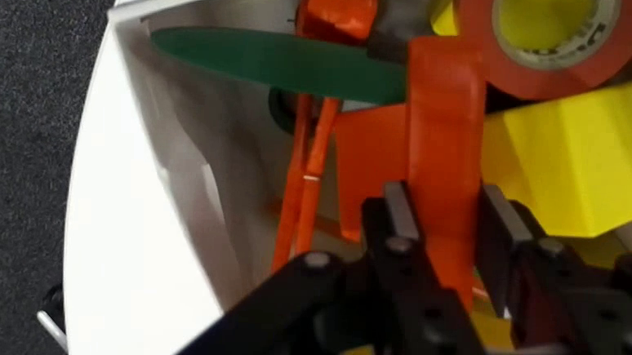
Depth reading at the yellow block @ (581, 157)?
19.4 cm
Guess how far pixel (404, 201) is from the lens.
15.2 cm
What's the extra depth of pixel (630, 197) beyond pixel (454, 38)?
4.9 cm
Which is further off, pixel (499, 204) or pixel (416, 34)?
Pixel (416, 34)
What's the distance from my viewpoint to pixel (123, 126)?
30.2 cm
